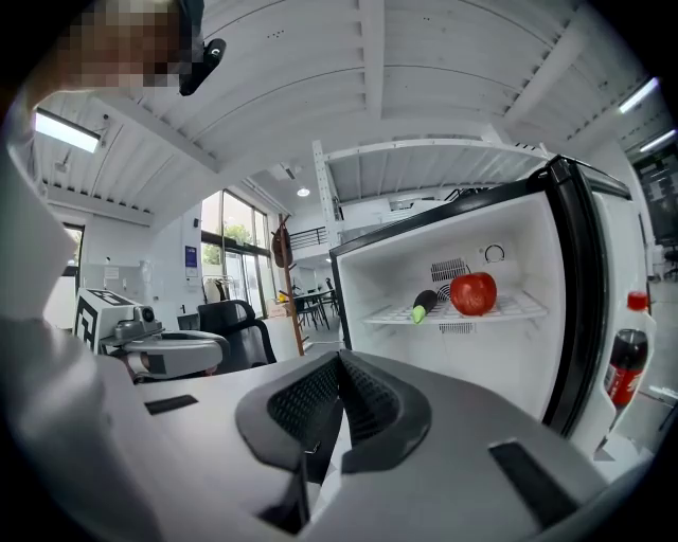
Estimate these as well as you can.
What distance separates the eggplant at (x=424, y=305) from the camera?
~11.5 in
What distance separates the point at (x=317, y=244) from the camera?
~253.7 in
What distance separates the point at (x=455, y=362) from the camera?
~13.9 in
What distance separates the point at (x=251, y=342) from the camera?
~32.6 in
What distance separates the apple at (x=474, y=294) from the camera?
~7.8 in
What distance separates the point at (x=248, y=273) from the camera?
~185.5 in
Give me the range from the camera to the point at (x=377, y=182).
~42.5 in
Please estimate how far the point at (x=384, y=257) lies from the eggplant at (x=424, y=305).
~5.9 in
